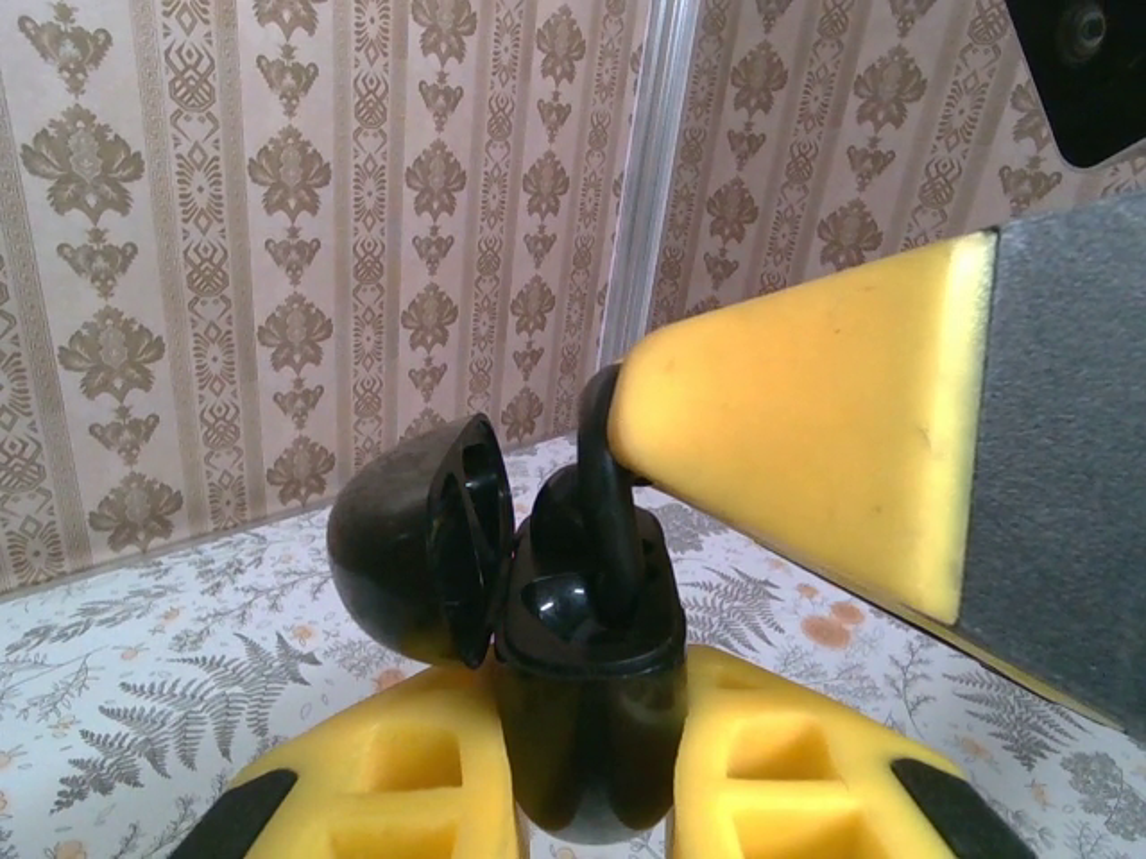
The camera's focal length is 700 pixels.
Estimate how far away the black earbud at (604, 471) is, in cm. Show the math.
Actual size ≈ 3.0 cm
Endpoints: (593, 376), (622, 621)
Apparent size = √((622 - 593)² + (621 - 376)²) = 247 px
Distance from the camera = focal length · actual size / apparent size = 700 · 3.0 / 247 = 8.5 cm
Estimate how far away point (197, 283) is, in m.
0.545
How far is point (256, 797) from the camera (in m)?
0.059
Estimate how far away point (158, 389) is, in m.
0.551
